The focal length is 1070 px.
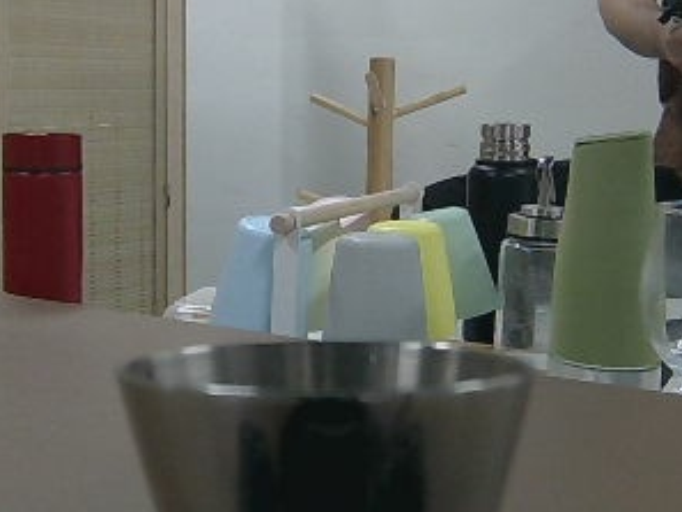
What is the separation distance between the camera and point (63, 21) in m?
1.75

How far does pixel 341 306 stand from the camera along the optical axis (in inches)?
28.58

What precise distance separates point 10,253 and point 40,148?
88mm

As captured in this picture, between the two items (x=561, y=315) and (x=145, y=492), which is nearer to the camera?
(x=145, y=492)

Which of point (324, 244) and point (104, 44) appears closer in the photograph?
point (324, 244)

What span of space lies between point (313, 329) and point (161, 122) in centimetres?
126.1

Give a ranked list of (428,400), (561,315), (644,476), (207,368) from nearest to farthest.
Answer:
1. (428,400)
2. (207,368)
3. (644,476)
4. (561,315)

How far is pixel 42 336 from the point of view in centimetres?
66.6

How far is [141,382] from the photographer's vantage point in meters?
0.17

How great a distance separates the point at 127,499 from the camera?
0.42 metres

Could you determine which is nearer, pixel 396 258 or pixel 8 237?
pixel 396 258

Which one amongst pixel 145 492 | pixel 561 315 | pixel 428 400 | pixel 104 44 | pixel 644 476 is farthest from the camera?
pixel 104 44

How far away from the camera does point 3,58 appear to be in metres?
1.63

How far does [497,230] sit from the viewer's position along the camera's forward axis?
1065 millimetres

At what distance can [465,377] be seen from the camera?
19.2cm

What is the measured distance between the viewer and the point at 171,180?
2036 mm

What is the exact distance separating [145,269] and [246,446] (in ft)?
6.14

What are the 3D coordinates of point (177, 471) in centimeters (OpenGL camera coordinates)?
(-2.4, -3.2, -15.9)

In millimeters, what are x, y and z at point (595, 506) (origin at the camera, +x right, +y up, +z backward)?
(97, -96, -431)

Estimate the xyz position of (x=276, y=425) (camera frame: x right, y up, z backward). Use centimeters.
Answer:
(-0.9, -2.3, -14.4)

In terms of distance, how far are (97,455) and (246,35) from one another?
2.42 metres

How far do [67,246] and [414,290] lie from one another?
275mm

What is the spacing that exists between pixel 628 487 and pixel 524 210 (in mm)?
411
